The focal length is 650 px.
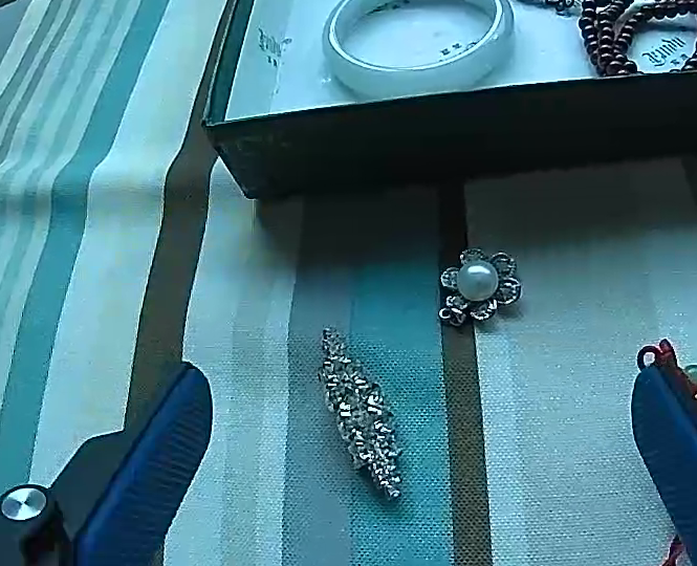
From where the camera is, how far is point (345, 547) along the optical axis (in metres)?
0.142

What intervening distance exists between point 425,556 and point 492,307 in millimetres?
64

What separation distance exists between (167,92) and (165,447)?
0.177 meters

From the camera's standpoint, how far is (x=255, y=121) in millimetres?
167

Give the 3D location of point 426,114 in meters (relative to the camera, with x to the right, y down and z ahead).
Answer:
(0.020, -0.043, 0.160)

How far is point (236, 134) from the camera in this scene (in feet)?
0.561

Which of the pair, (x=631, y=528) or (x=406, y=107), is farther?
(x=406, y=107)

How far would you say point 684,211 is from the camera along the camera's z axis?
0.531 ft

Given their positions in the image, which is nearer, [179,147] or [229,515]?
[229,515]

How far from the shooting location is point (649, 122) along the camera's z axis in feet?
0.517

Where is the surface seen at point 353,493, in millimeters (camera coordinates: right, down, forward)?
(0, 50, 148)

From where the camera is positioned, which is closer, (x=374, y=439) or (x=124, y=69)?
(x=374, y=439)

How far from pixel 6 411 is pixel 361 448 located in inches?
4.67

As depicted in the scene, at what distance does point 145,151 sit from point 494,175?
125 millimetres

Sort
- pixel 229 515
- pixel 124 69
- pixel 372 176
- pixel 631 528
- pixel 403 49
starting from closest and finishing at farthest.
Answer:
pixel 631 528, pixel 229 515, pixel 372 176, pixel 403 49, pixel 124 69

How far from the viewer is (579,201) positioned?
6.79 inches

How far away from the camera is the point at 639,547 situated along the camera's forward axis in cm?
12.5

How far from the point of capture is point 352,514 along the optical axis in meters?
0.146

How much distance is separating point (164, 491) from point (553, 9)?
205 mm

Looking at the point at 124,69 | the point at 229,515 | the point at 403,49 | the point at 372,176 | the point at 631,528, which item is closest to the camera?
the point at 631,528

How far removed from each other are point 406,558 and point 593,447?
1.98 inches

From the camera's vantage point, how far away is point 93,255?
20.6 centimetres

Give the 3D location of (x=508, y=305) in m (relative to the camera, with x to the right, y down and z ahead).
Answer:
(0.041, 0.006, 0.162)
